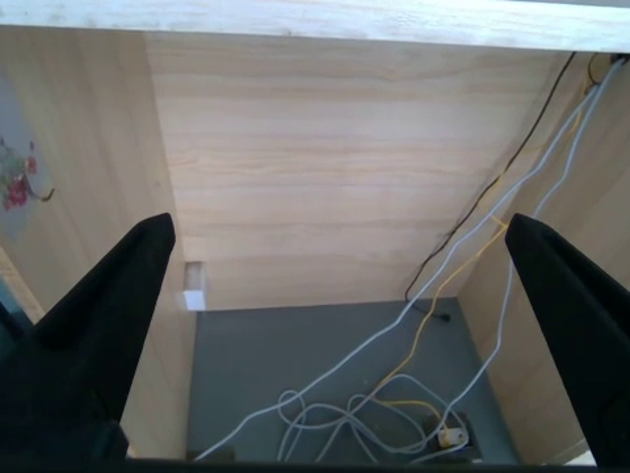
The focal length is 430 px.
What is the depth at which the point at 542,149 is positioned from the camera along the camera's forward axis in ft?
2.897

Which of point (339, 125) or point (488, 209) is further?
point (488, 209)

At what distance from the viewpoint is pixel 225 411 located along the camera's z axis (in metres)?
0.984

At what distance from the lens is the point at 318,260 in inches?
41.60

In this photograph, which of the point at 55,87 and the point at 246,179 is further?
the point at 246,179

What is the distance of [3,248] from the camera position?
0.262 meters

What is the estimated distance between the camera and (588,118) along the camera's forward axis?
80.8 cm

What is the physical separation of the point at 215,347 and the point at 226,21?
0.990m

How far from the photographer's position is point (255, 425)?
978mm

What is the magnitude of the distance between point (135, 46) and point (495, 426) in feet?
3.478

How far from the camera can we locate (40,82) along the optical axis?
12.37 inches

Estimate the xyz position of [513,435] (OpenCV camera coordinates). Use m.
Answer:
(0.461, 0.464, 1.041)

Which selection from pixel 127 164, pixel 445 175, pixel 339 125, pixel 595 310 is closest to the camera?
pixel 595 310

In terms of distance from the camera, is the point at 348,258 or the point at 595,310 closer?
the point at 595,310

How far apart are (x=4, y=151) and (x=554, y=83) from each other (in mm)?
835

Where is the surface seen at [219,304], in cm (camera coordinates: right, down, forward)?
(-23.7, 17.4, 111.0)

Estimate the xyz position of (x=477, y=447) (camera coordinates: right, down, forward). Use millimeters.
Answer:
(369, 484, 1021)

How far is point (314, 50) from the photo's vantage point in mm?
703

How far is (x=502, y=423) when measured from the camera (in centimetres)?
105.8

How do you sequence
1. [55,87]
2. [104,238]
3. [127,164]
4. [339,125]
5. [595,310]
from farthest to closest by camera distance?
1. [339,125]
2. [127,164]
3. [104,238]
4. [55,87]
5. [595,310]

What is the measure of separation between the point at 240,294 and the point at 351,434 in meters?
0.409

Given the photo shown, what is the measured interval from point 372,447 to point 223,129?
2.410 ft

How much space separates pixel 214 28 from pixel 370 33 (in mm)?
59
